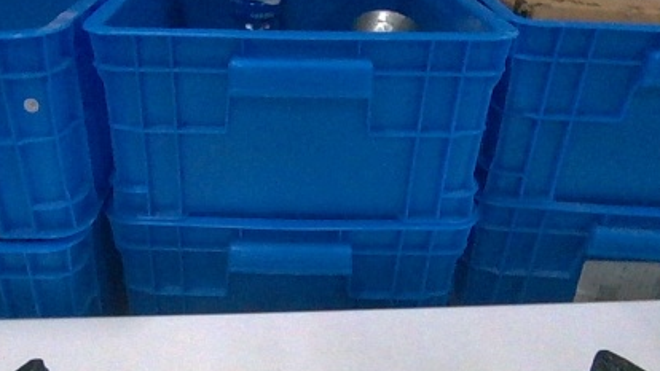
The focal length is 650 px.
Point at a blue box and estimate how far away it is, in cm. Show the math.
Location: (316, 118)
Edge pixels: (106, 82), (495, 82)
Span in pixels = 495 − 106 = 389 px
Physical span ≈ 28.6 cm
Distance from the camera = focal length × physical span ÷ span in pixels = 650 × 28.6 ÷ 389 = 47.8 cm
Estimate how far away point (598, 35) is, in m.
0.49
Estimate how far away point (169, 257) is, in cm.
55.2
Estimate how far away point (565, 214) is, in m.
0.56
